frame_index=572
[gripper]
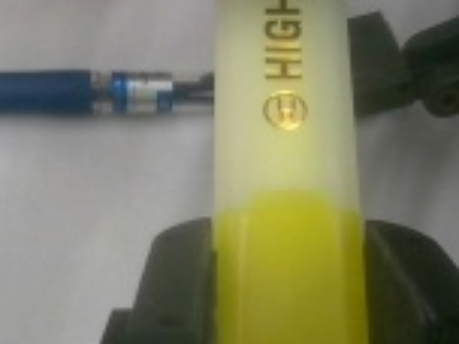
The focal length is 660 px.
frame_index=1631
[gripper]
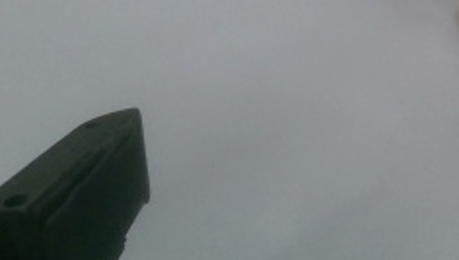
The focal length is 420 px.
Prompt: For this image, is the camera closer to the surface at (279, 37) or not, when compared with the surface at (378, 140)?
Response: No.

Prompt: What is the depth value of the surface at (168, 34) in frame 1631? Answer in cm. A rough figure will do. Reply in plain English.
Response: The camera sees the surface at (168, 34) in frame 1631 at a depth of 32 cm.

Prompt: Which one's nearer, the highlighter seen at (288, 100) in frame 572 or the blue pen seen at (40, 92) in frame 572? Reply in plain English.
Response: Between the highlighter seen at (288, 100) in frame 572 and the blue pen seen at (40, 92) in frame 572, the one more in the foreground is the highlighter.

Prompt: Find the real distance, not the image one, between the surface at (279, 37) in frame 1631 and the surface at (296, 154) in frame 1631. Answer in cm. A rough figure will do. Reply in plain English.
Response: Taking depth into account, the surface at (279, 37) in frame 1631 and the surface at (296, 154) in frame 1631 are 11 cm apart.

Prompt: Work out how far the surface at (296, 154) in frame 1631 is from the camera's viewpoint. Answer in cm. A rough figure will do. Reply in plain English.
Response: From the lens, the surface at (296, 154) in frame 1631 is about 23 cm away.

